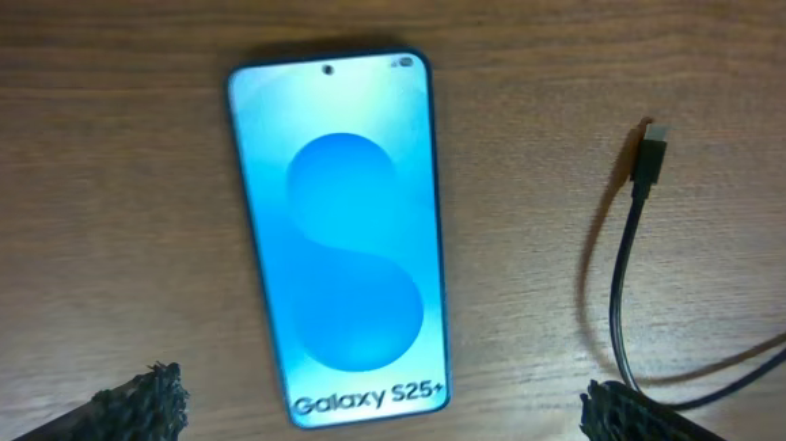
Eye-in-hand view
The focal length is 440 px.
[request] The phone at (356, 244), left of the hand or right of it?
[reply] Left, as far as I can tell.
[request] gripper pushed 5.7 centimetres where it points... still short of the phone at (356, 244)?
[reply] Yep
